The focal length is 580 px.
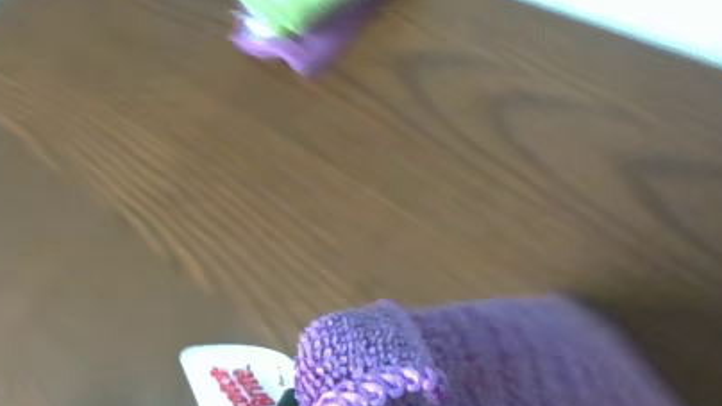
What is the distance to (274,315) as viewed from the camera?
1.422 ft

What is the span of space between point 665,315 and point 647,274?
28 millimetres

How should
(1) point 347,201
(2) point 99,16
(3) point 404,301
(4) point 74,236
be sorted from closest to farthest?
(3) point 404,301 < (1) point 347,201 < (4) point 74,236 < (2) point 99,16

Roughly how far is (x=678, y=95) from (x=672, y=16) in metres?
0.057

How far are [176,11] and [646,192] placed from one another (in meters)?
0.481

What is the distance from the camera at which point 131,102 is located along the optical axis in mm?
566

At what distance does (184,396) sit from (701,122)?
422 mm

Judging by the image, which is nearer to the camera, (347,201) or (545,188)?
(545,188)

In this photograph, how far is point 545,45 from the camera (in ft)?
1.598

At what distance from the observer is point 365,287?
0.428 metres

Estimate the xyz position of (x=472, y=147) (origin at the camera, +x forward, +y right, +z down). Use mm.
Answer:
(461, 86, -43)

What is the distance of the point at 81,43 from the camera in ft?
2.043

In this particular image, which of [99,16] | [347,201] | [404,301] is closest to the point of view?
[404,301]

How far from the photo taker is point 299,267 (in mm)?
447

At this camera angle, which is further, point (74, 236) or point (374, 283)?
point (74, 236)

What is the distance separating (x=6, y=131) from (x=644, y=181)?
603 mm

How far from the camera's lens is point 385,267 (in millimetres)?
432

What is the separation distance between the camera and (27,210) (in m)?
0.535

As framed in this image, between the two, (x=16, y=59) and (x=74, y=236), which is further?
(x=16, y=59)

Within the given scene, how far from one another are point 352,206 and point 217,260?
4.69 inches

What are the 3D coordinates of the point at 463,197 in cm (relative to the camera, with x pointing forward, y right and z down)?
(44.4, 7.6, -0.4)

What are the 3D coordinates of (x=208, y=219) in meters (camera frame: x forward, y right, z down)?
(0.485, -0.131, 0.014)

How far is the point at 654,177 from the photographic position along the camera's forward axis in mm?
420
